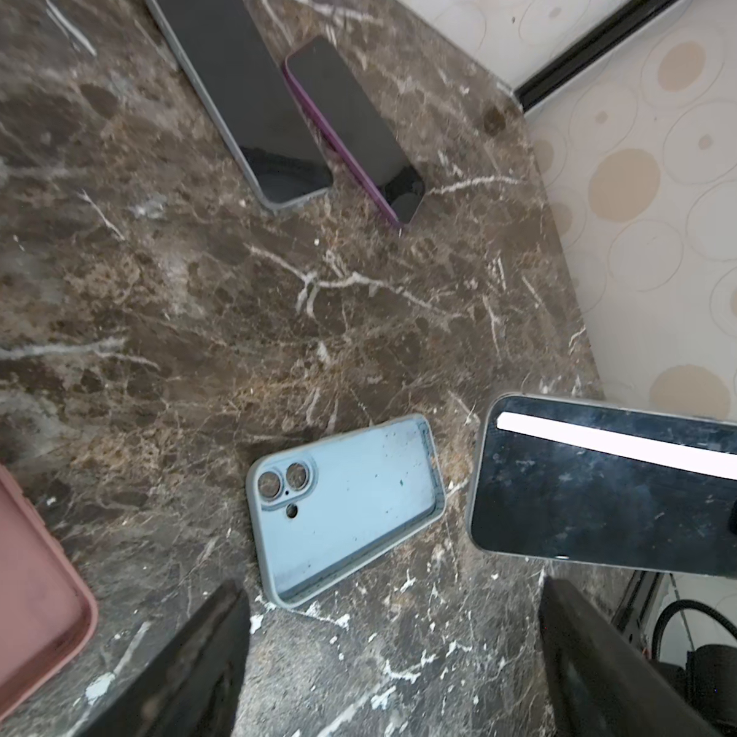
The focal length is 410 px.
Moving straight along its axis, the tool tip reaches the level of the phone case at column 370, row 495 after 149 millimeters.
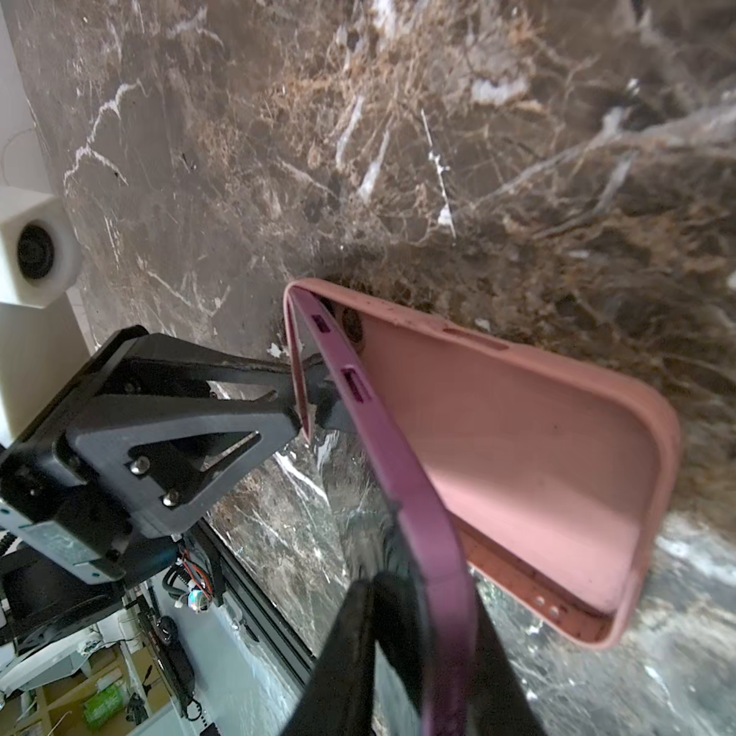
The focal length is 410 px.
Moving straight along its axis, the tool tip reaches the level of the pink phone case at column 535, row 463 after 32 millimeters.
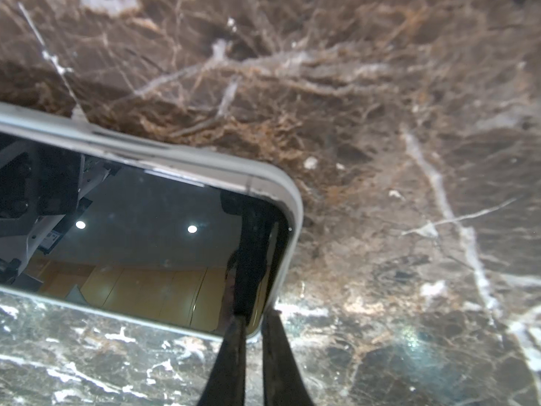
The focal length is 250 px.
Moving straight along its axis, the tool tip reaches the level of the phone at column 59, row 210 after 7 millimeters.
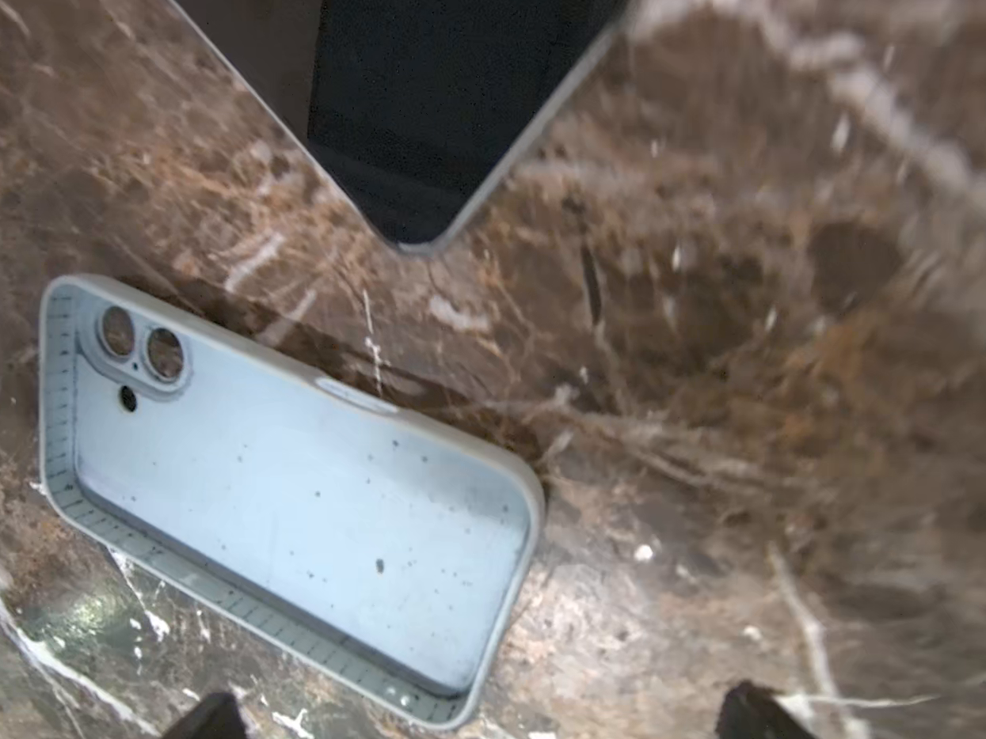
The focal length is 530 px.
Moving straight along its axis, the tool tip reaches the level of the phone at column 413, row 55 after 70 millimeters.
